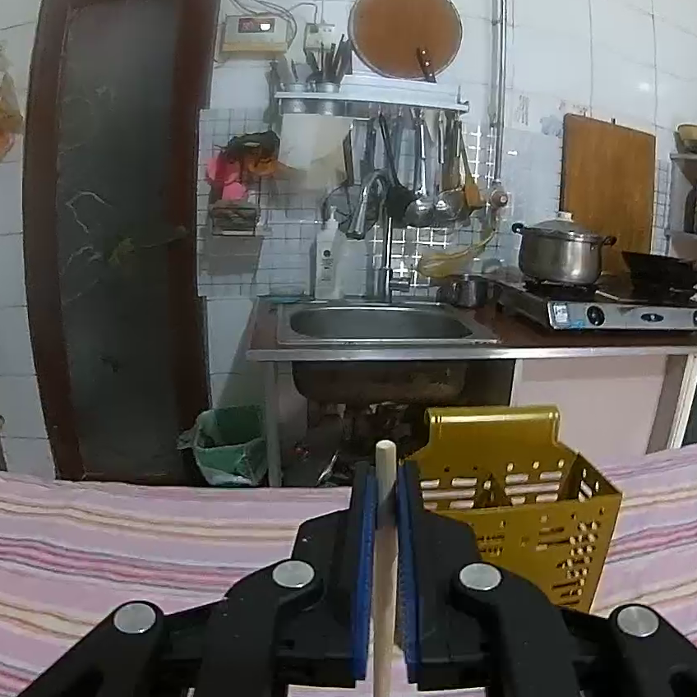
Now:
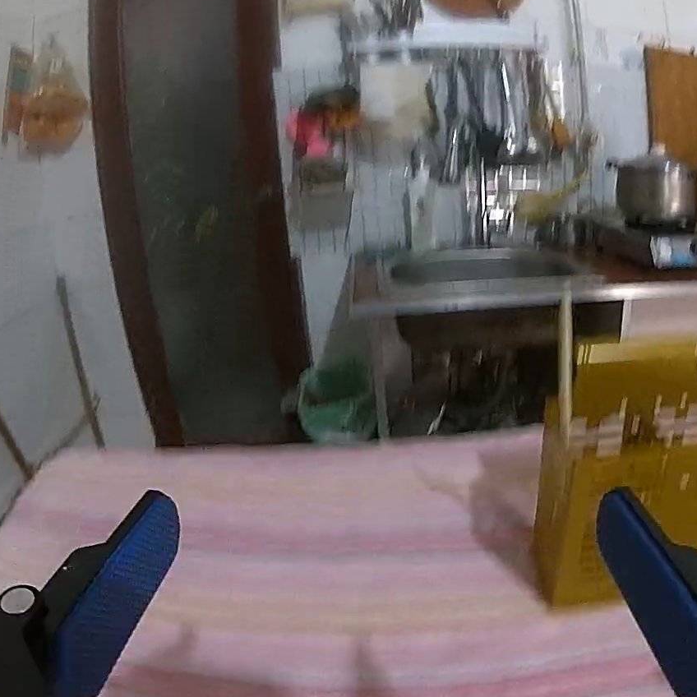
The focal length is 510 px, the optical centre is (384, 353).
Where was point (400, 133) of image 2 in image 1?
[314, 184]
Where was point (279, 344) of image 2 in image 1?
[180, 382]
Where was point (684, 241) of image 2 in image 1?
[582, 306]
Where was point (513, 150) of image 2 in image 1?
[422, 209]
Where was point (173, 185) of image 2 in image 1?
[93, 213]
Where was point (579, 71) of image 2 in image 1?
[497, 135]
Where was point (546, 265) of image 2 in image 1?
[444, 322]
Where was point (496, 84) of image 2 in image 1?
[414, 142]
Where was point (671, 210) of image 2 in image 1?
[571, 275]
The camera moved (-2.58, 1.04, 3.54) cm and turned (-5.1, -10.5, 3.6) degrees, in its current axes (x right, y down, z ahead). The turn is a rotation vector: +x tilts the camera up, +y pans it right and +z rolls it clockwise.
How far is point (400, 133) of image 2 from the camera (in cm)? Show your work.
Same point in image 1: (314, 184)
Lens distortion: too large to triangulate
Depth by eye ~ 131.9 cm
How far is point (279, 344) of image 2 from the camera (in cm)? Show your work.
Same point in image 1: (180, 382)
Lens distortion: too large to triangulate
Depth by eye ~ 165.9 cm
